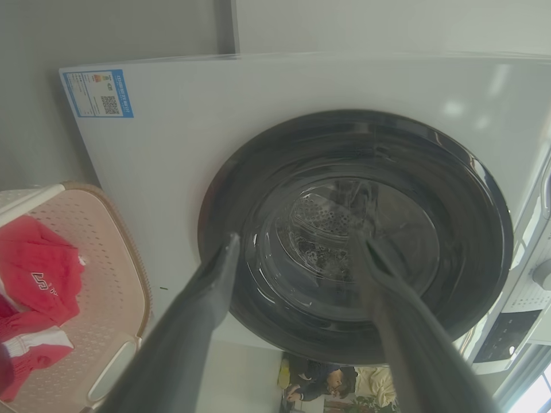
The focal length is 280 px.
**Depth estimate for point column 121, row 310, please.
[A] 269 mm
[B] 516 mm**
B

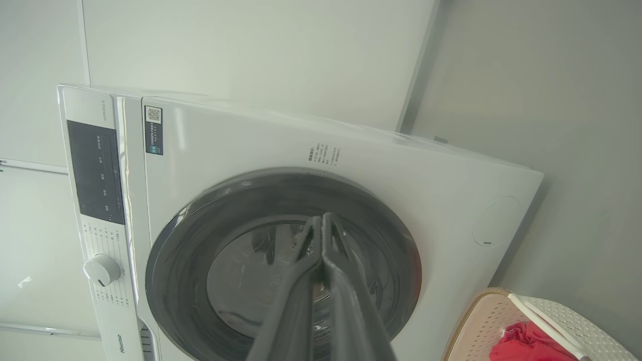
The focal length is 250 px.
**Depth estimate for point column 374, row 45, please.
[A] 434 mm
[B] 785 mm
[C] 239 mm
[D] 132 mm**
B

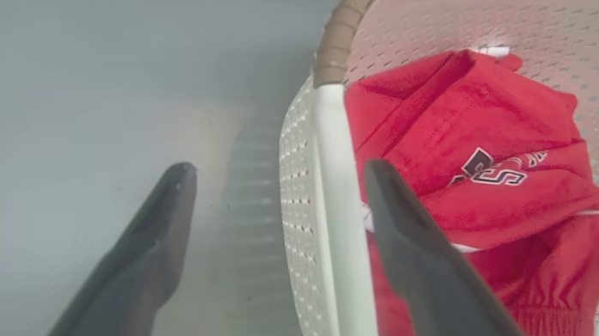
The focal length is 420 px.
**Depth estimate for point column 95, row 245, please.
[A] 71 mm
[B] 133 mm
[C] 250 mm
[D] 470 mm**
C

